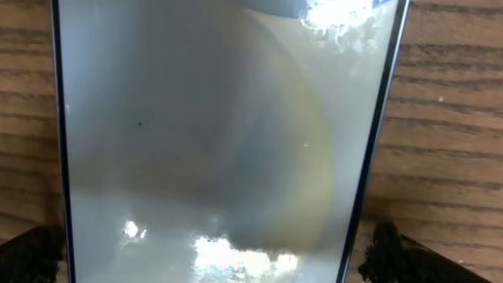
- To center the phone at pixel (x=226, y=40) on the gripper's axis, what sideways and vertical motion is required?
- 0.2cm to the right; 5.7cm up
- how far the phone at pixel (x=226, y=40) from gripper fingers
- approximately 5.7cm
